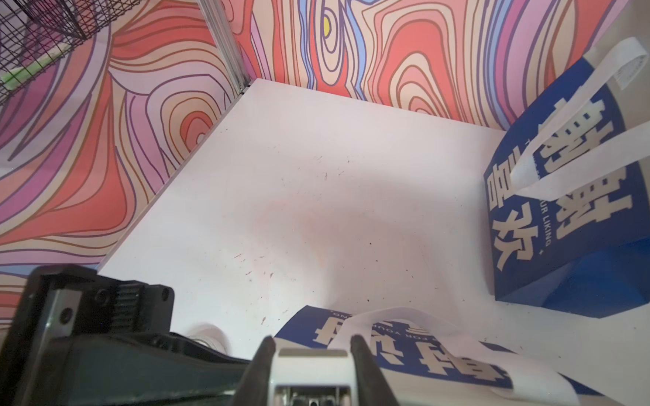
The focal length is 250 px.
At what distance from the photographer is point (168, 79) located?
20.66 inches

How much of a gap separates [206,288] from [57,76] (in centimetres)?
38.4

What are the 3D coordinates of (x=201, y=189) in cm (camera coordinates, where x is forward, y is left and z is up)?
(50.6, 25.7, 2.5)

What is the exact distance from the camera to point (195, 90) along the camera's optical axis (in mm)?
590

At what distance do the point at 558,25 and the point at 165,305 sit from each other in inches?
22.21

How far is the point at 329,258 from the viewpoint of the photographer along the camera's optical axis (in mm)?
402

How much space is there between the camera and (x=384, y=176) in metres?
0.467

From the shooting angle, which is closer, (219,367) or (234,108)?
(219,367)

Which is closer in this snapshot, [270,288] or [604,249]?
[604,249]

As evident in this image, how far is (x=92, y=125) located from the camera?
42.6 cm

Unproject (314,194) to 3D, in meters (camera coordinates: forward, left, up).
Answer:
(0.466, 0.021, 0.014)

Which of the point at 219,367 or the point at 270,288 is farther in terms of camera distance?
the point at 270,288

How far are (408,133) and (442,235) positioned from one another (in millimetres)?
212

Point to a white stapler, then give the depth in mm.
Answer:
[313,366], 73 mm

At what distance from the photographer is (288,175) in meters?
0.496

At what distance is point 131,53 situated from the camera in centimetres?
45.1

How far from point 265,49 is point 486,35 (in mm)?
453

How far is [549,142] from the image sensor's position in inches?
11.09
